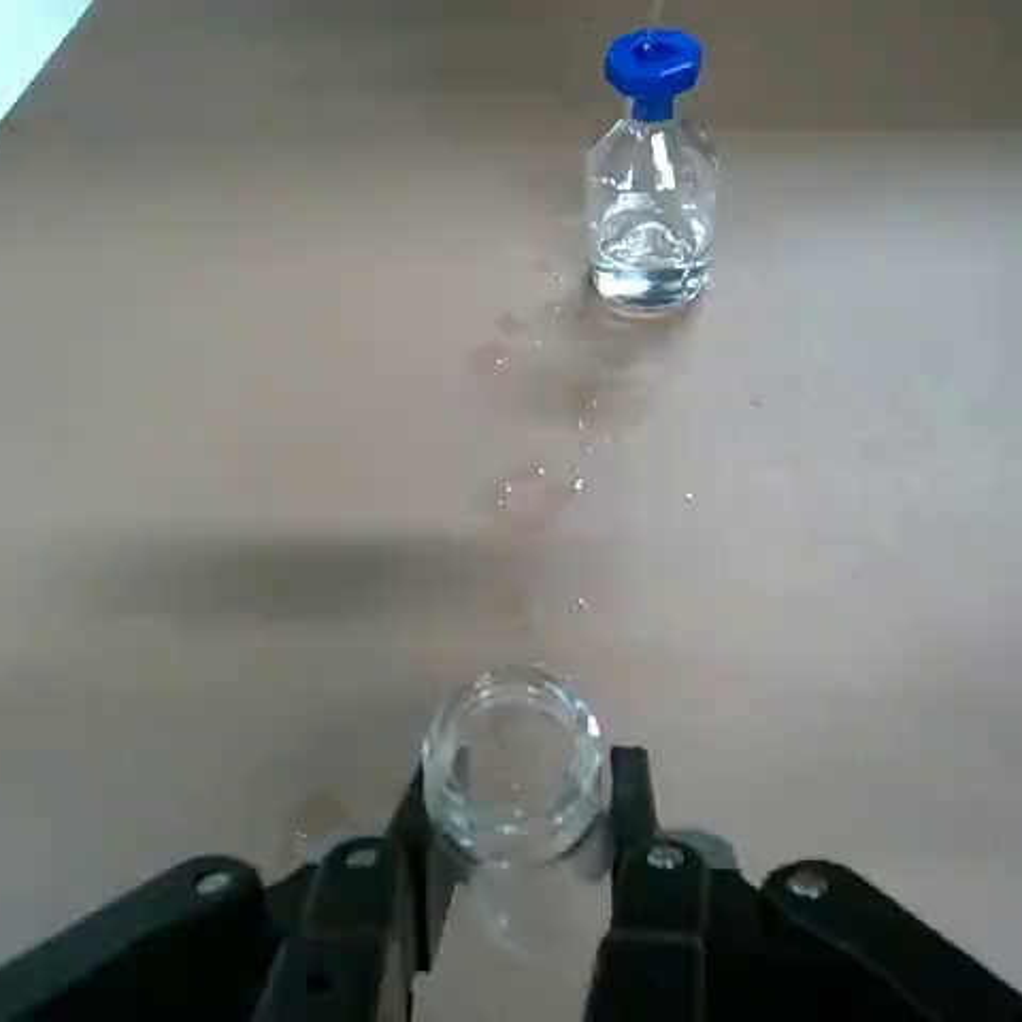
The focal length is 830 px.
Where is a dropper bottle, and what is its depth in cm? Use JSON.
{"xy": [650, 222], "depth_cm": 35.1}
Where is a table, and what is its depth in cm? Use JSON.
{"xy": [1006, 469], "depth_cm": 32.6}
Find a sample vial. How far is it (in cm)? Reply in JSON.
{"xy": [512, 735], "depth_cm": 14.2}
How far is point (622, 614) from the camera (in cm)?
30.0
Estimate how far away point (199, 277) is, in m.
0.419
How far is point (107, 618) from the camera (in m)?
0.310
